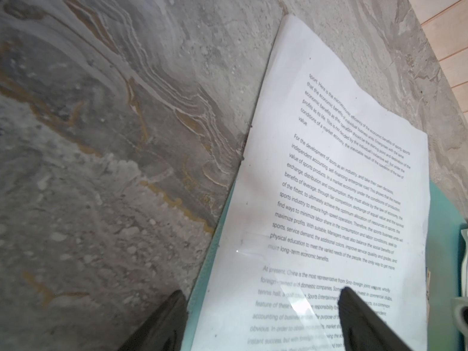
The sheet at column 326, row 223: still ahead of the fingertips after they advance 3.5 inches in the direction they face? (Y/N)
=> N
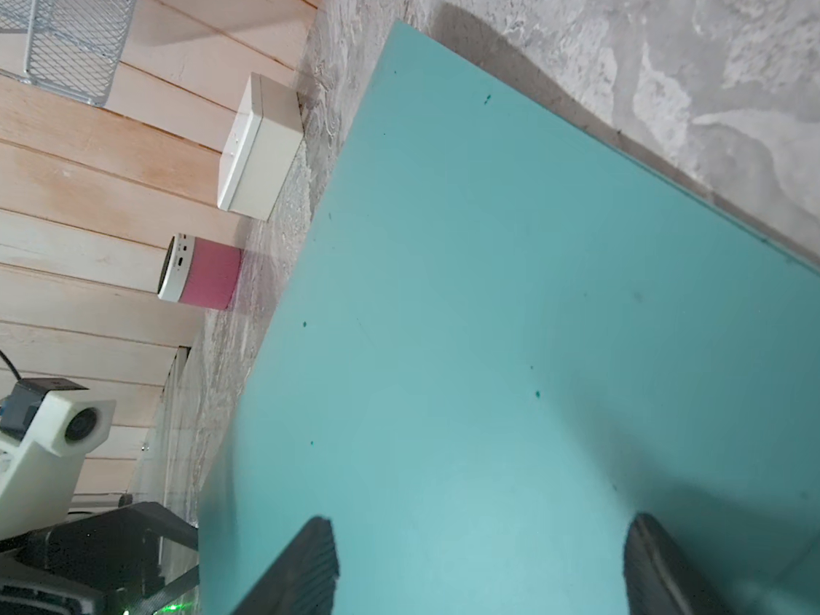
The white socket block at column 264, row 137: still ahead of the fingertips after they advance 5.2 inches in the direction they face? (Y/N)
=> Y
